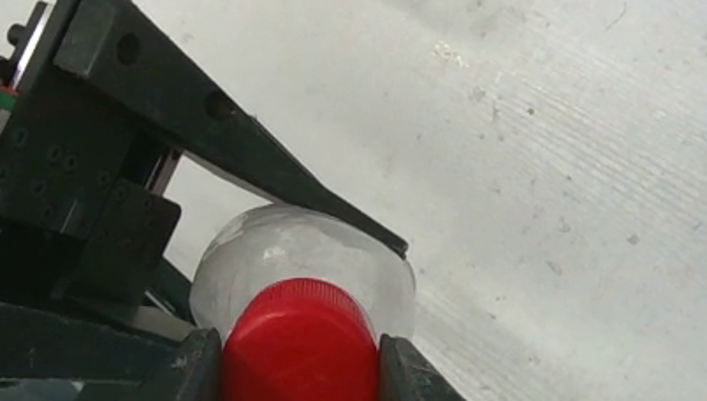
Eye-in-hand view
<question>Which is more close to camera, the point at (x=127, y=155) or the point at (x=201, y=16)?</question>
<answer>point at (x=127, y=155)</answer>
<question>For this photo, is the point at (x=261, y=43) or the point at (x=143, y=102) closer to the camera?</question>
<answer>point at (x=143, y=102)</answer>
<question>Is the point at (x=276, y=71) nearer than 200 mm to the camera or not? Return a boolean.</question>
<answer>false</answer>
